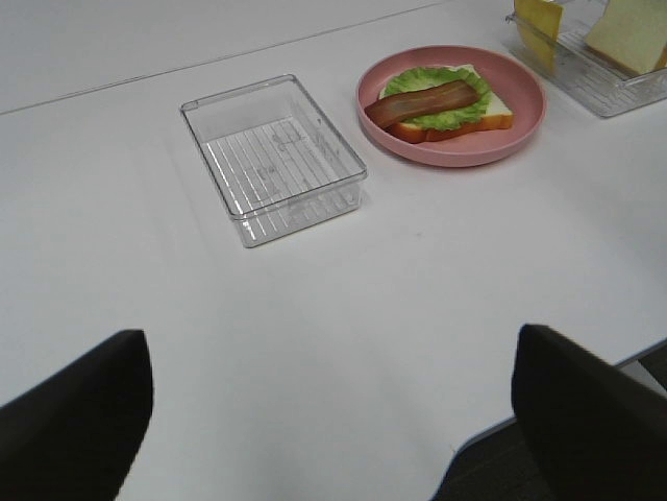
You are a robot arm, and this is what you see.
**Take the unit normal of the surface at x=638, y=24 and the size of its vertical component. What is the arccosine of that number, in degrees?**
67°

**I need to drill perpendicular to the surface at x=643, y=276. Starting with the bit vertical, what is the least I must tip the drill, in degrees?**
0°

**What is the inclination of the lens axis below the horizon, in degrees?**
50°

